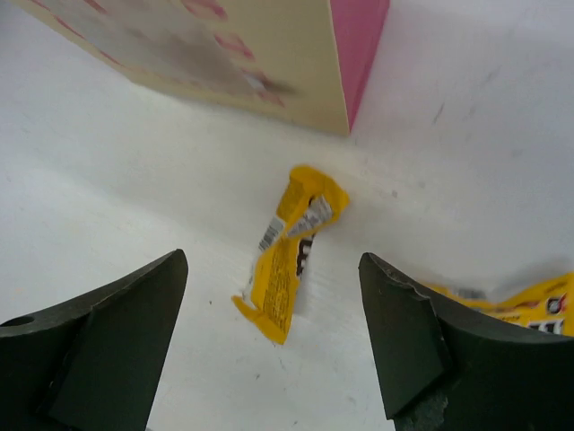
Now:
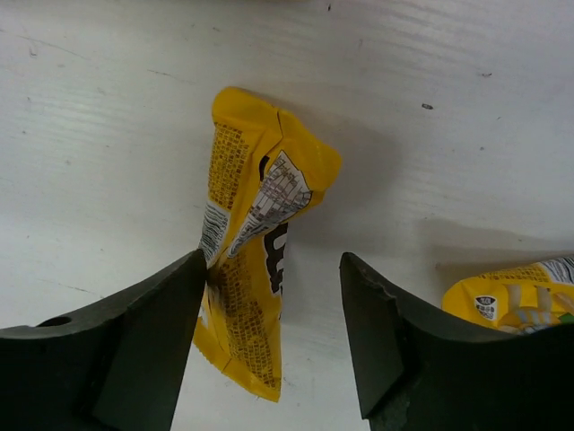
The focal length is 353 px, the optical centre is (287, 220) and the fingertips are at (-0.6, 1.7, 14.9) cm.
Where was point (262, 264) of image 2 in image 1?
[295, 256]
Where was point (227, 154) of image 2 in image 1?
[293, 193]
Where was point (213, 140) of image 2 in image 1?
[287, 187]
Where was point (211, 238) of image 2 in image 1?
[269, 237]
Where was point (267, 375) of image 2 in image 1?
[282, 322]
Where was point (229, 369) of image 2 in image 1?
[257, 321]
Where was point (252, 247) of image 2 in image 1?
[293, 242]
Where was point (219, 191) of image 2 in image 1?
[283, 211]
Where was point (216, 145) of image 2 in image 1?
[288, 189]
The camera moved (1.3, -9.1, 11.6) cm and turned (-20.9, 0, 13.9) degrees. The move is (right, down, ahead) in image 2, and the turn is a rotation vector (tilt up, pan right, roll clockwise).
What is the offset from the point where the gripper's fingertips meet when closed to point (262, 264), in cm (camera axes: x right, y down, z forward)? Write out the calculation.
In image 1: (295, 256)
Lens distortion: small
Without the rotation = (295, 256) rotated by (20.9, 0, -13.9) degrees = (288, 123)
Parallax in y = 123 - 264 = -141 px
Pixels from centre = 123 - 220 = -97 px
Depth = (focal length × move down - pixels from centre × move ahead) / parallax = (353 × (-9.1) - (-97) × 11.6) / (-141) = (-3212.3 - (-1125.2)) / (-141) = -2087.1 / (-141) = 14.8 cm
Right of the camera = (x - centre x) × depth / focal length = (262 - 287) × 14.8 / 353 = -1.0 cm
Down from the camera = (y - centre y) × depth / focal length = (264 - 220) × 14.8 / 353 = 1.8 cm
Offset = (right, down, depth) - fingertips = (-1.0, 1.8, 14.8) - (-0.6, 1.7, 14.9) = (-0.4, 0.1, -0.1) cm
Is that point where the fingertips would close? yes
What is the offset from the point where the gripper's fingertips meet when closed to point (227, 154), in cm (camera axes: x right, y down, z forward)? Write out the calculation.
In image 1: (293, 193)
Lens distortion: small
Without the rotation = (293, 193) rotated by (20.9, 0, -13.9) degrees = (269, 54)
Parallax in y = 54 - 154 = -100 px
Pixels from centre = 54 - 220 = -166 px
Depth = (focal length × move down - pixels from centre × move ahead) / parallax = (353 × (-9.1) - (-166) × 11.6) / (-100) = (-3212.3 - (-1925.6)) / (-100) = -1286.7 / (-100) = 12.9 cm
Right of the camera = (x - centre x) × depth / focal length = (227 - 287) × 12.9 / 353 = -2.2 cm
Down from the camera = (y - centre y) × depth / focal length = (154 - 220) × 12.9 / 353 = -2.4 cm
Offset = (right, down, depth) - fingertips = (-2.2, -2.4, 12.9) - (-0.6, 1.7, 14.9) = (-1.6, -4.1, -2.0) cm
Is that point where the fingertips would close? no
